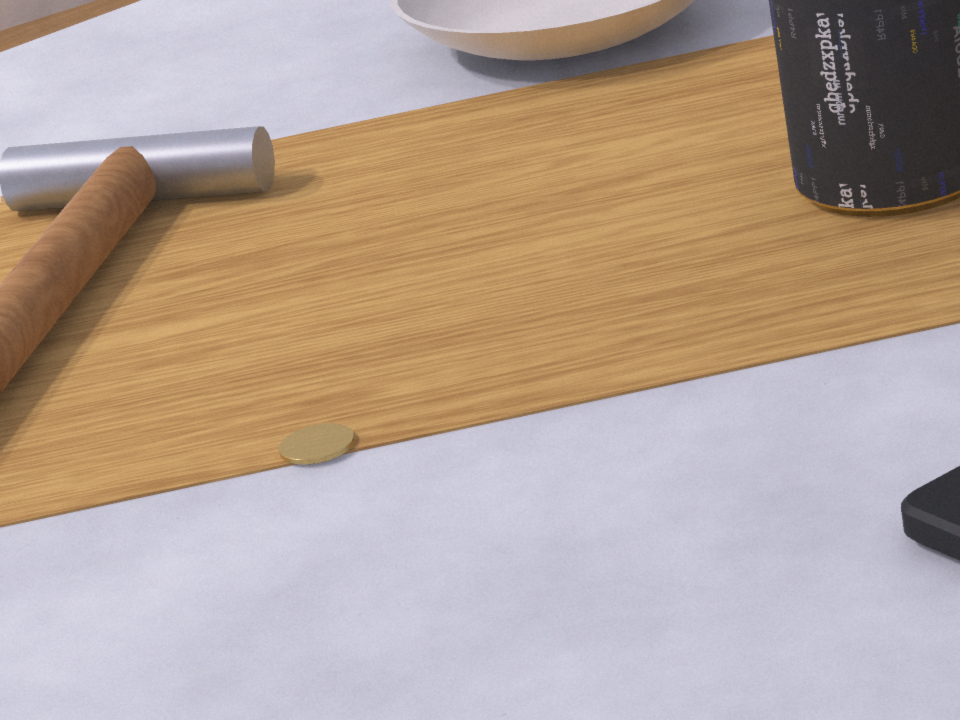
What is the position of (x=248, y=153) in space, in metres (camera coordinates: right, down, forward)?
(-0.092, -0.082, 1.234)

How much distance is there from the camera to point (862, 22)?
1.083 m

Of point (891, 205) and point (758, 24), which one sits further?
point (758, 24)

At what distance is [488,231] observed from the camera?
3.841ft

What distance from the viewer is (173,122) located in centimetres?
134.9

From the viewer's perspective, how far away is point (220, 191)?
4.087 ft

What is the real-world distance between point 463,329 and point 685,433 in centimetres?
12.9

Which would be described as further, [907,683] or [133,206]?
[133,206]

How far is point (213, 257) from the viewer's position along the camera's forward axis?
1.195m

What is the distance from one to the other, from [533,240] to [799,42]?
0.421 ft

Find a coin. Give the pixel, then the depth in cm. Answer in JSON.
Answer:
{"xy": [316, 444], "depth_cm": 102.4}

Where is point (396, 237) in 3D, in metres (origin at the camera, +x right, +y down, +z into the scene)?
(-0.032, -0.047, 1.181)

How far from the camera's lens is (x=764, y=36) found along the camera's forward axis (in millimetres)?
1316

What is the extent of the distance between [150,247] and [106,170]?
3.9cm

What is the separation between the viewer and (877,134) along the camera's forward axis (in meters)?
1.100

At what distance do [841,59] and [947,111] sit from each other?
0.044 metres

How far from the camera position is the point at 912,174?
1106 mm

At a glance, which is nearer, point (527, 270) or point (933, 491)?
point (933, 491)
